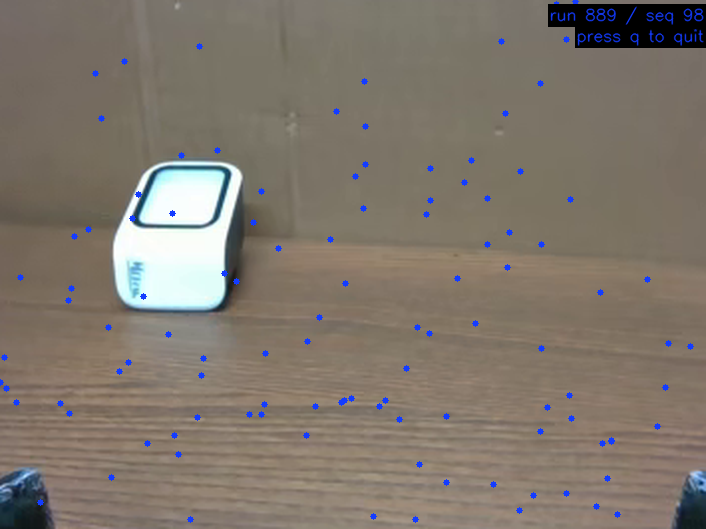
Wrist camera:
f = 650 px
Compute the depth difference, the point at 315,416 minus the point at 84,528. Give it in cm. approx. 7.8cm
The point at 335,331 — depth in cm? approx. 48.9cm
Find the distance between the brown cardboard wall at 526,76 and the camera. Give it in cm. approx. 55.3cm
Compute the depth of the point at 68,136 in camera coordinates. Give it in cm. approx. 65.3cm
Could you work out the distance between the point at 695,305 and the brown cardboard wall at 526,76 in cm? approx. 23.6cm
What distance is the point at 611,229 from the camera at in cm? approx. 59.3cm
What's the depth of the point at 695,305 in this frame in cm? approx. 52.0cm
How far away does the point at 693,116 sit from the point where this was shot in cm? approx. 54.2cm
